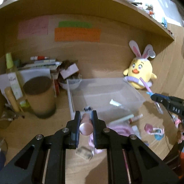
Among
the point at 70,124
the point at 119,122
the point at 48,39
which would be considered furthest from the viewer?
the point at 48,39

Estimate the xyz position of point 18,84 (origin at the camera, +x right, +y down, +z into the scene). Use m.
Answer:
(-0.219, -0.023, 0.189)

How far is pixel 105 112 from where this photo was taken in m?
0.233

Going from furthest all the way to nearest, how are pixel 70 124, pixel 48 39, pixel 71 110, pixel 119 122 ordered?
pixel 48 39 > pixel 119 122 > pixel 71 110 > pixel 70 124

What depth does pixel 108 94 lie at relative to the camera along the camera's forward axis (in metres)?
0.394

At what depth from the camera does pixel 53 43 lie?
30.6 centimetres

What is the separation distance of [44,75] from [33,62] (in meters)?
0.143

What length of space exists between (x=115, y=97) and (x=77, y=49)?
11.17 inches

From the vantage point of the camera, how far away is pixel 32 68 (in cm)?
22.5

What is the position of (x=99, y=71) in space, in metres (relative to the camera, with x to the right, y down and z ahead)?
(0.041, -0.114, 0.468)

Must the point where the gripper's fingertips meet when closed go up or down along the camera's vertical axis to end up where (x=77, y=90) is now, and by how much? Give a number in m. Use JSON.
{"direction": "up", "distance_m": 0.039}

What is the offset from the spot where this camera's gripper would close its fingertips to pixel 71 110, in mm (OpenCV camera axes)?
(-41, 11, 68)

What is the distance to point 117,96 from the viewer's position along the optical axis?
0.391 metres

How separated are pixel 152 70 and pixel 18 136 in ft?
2.121

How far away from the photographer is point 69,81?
31.6 cm

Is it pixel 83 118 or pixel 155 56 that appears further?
pixel 155 56

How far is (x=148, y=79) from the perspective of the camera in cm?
39.6

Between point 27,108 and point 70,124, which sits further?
point 27,108

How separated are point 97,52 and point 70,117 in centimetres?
32.3

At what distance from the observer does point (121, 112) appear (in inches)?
10.49

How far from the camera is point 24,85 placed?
0.196 m

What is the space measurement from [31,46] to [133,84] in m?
0.536

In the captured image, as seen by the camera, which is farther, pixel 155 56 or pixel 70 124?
pixel 155 56

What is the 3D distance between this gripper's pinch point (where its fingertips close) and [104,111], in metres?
0.104

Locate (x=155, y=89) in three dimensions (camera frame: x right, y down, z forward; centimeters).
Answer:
(39.0, -1.5, 42.4)

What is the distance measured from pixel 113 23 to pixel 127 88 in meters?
0.327

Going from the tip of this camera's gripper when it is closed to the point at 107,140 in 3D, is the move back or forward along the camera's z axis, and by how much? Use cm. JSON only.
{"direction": "back", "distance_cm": 6.4}
